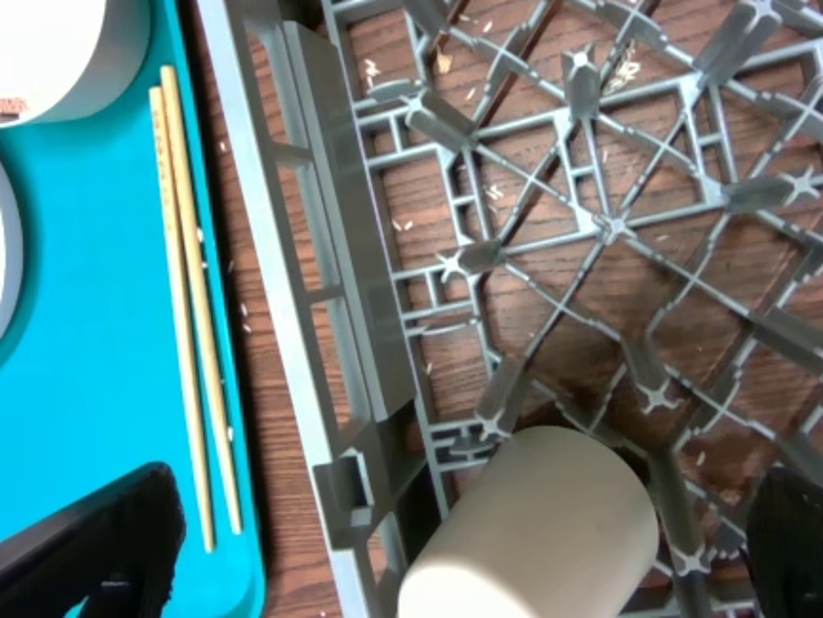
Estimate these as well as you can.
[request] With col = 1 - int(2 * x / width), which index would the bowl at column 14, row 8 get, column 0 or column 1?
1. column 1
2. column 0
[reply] 1.
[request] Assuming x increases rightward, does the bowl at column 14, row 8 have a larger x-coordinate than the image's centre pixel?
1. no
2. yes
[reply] 1.
